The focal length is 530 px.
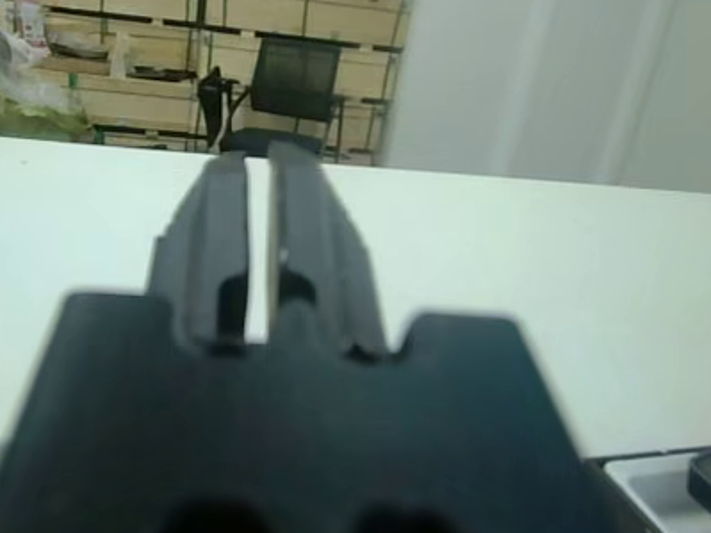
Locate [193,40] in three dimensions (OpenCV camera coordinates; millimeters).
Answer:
(-815, -1158, 2497)

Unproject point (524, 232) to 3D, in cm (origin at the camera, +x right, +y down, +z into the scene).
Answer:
(17.1, -3.7, 58.3)

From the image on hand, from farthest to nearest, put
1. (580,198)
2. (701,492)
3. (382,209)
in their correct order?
(580,198) → (382,209) → (701,492)

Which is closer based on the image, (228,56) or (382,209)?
(382,209)

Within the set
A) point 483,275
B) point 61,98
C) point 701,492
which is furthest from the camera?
point 61,98

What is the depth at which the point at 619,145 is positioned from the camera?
112.53 inches

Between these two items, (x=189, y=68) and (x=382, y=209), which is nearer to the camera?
(x=382, y=209)

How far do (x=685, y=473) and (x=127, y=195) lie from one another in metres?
0.460

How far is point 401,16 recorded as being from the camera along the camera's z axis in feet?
8.717

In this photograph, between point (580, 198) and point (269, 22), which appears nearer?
point (580, 198)

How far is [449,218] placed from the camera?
1.923 ft

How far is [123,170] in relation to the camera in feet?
1.877

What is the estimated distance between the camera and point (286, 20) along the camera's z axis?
2.567 m

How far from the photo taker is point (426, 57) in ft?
8.497

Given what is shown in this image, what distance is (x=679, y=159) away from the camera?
2.535 meters

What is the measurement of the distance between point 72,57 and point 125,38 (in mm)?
291

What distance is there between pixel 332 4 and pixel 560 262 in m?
2.494

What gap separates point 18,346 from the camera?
25.4 centimetres

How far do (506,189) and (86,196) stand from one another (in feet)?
1.786

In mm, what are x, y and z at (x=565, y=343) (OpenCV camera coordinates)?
(129, 46, 368)

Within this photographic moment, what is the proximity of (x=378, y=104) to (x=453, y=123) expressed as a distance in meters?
0.413

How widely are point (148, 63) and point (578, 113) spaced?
86.94 inches

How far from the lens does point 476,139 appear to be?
2808 mm
